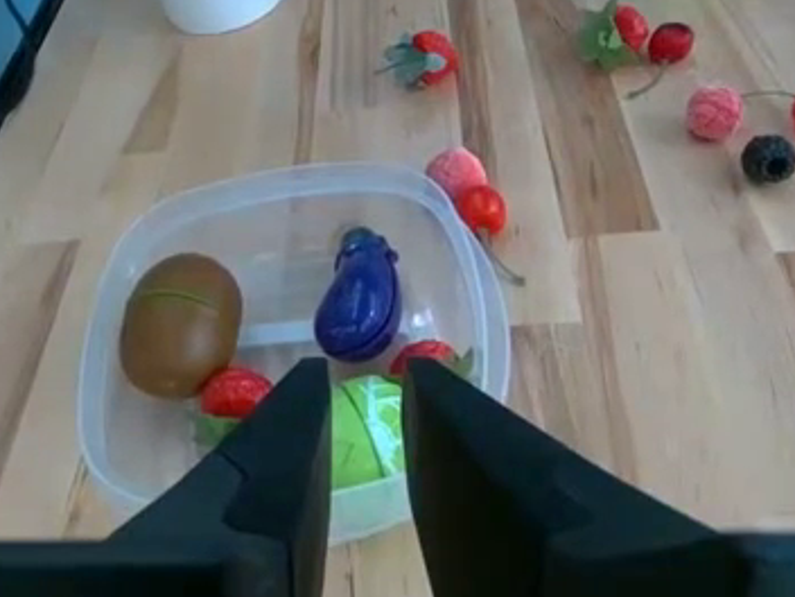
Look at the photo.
(1) After a 90-degree clockwise rotation of the image, is the purple eggplant positioned above or below the red strawberry at (233, 392)?
Solution: below
(2) If this photo were flipped top to bottom, would the purple eggplant appear to the right or left of the red strawberry at (233, 392)?
Solution: right
